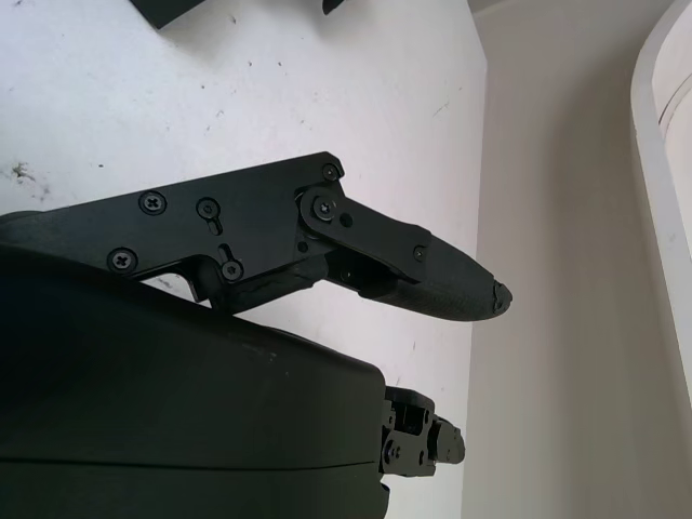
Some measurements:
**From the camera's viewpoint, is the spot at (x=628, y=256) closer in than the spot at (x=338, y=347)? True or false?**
False

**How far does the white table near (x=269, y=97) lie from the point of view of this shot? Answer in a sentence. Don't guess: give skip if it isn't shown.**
The white table near (x=269, y=97) sits 27.5 cm from the camera.

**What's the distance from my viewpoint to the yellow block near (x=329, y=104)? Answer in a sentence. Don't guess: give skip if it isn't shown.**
skip

